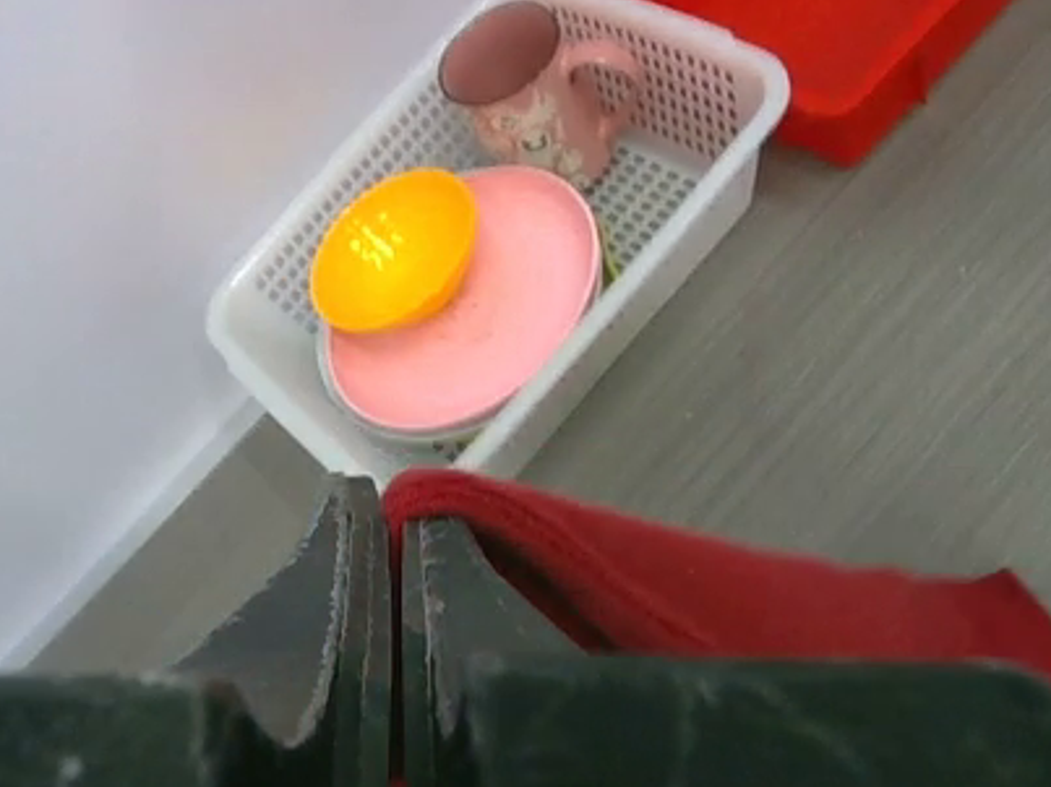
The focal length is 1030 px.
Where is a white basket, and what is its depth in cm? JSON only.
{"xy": [681, 214], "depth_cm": 56.8}
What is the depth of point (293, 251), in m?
0.74
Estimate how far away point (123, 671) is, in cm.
74.4
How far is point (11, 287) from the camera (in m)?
0.67
